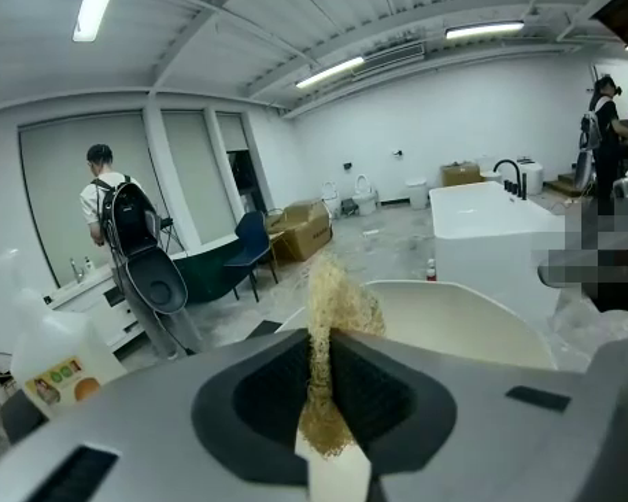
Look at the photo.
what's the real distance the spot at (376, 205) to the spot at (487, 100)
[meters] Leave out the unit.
3.001

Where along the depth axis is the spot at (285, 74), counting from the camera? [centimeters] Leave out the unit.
254.2

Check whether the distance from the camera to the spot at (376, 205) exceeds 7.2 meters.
no

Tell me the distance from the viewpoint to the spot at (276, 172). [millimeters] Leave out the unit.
3921

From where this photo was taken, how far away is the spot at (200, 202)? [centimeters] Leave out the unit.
279.0

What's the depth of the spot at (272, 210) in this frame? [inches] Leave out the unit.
152.5

